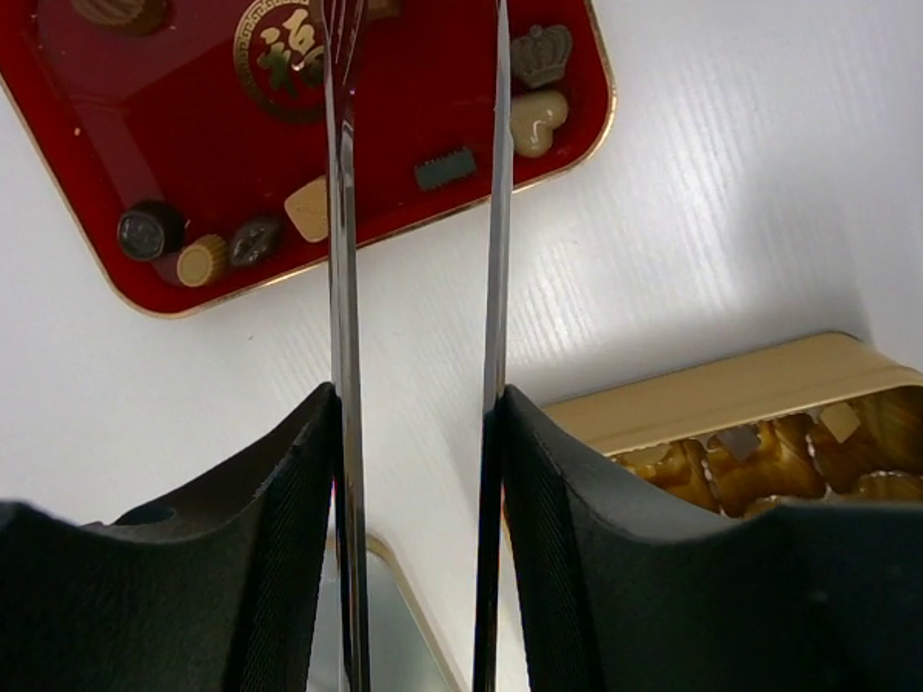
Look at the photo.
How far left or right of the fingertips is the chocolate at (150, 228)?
Left: 4.8 inches
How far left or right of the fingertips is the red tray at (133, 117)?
Left: 5.2 inches
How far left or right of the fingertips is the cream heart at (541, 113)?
Right: 2.0 inches
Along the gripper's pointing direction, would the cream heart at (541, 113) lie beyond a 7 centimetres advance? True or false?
True
